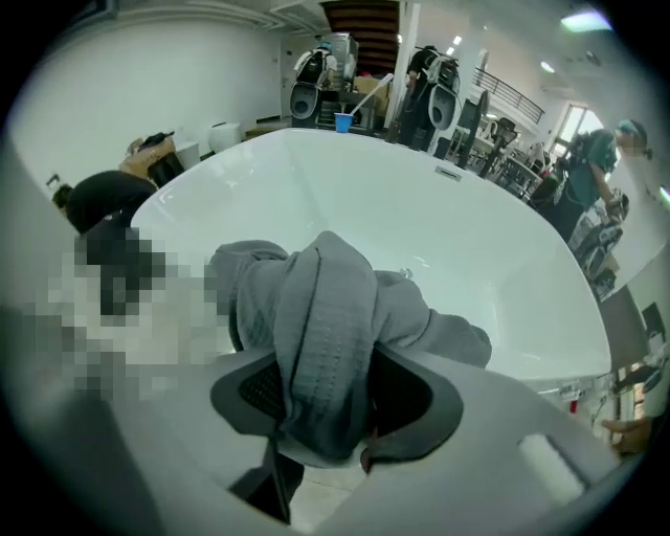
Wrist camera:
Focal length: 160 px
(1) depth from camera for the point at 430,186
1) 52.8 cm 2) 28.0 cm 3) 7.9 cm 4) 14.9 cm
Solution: 1
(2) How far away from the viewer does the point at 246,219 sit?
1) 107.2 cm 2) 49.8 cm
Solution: 2
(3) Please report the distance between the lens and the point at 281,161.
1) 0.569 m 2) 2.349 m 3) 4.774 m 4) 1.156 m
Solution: 1
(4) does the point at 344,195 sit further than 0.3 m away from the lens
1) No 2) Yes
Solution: 2
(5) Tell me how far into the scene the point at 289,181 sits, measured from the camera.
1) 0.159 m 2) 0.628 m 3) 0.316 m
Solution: 2
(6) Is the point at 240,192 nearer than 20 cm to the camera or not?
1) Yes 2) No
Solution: 2
